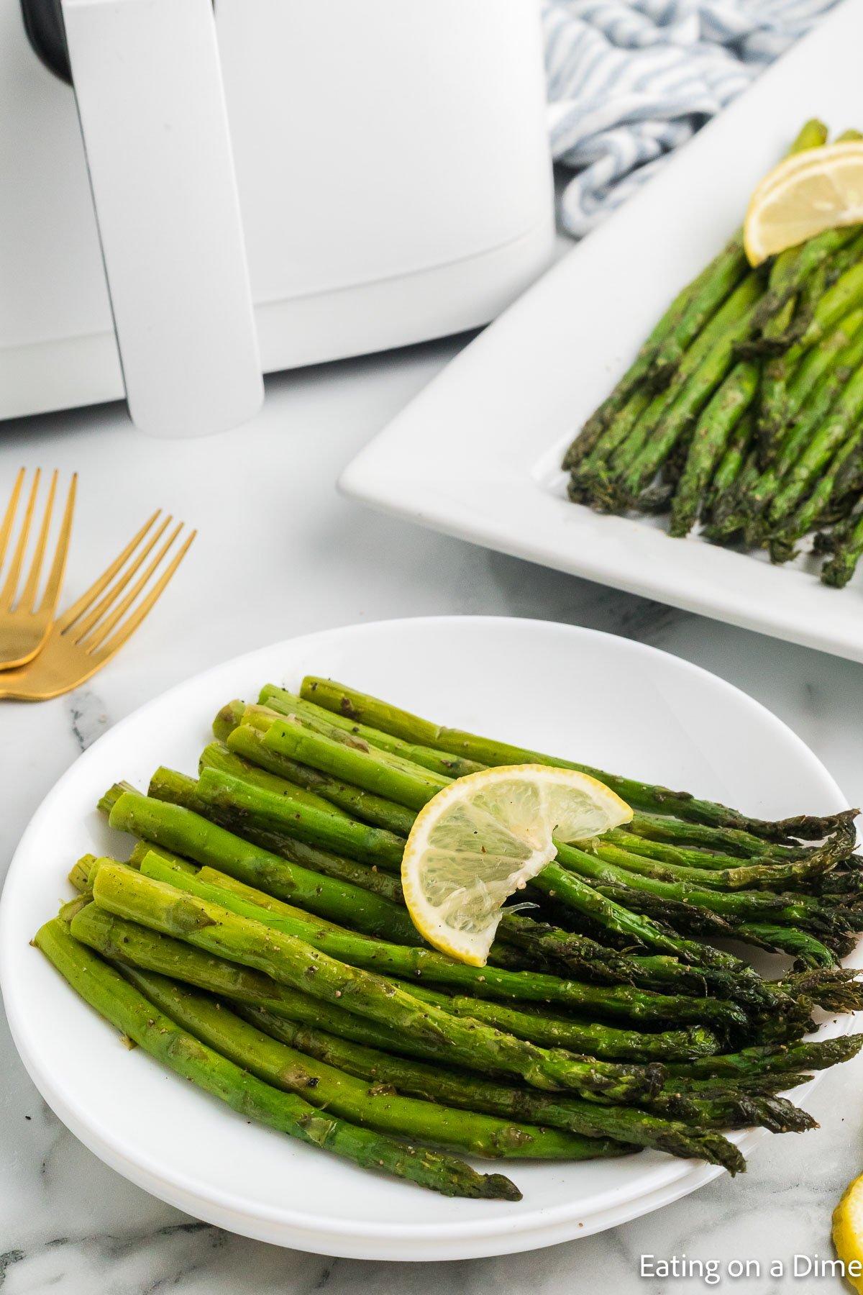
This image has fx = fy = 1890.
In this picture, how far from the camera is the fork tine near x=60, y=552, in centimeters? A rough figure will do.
Approx. 55 centimeters.
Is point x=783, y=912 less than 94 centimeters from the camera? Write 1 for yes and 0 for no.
1
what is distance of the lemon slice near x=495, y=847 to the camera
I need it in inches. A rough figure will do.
Approx. 17 inches.
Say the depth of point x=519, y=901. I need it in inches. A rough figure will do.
Approx. 17 inches.
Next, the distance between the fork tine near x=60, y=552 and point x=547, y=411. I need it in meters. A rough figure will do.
Approx. 0.16 meters.
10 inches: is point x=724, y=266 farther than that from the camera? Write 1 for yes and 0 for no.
1
